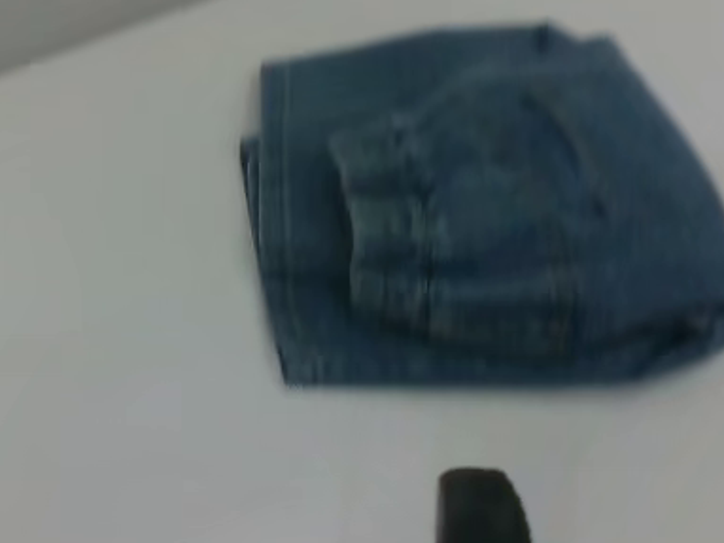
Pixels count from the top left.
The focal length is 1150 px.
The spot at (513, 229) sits 25.7 inches from the camera.
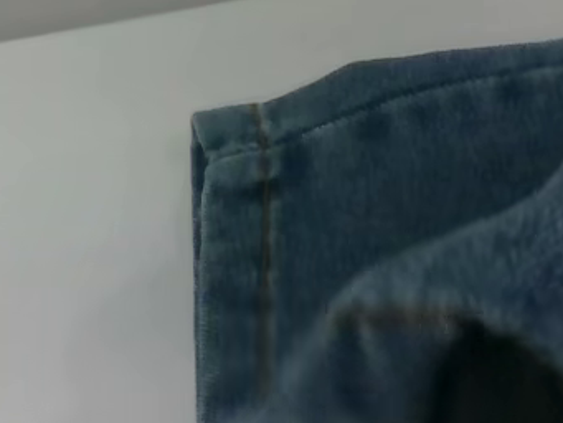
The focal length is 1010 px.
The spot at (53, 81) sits 11.4 inches from the camera.
